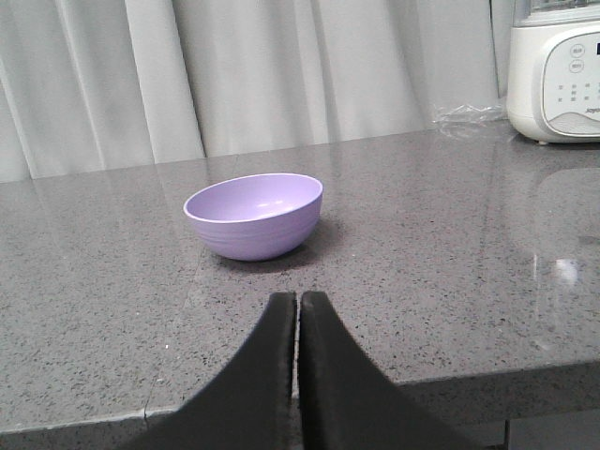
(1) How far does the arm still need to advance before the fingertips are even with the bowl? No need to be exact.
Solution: ~263 millimeters
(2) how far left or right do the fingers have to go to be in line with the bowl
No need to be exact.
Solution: 14 millimeters left
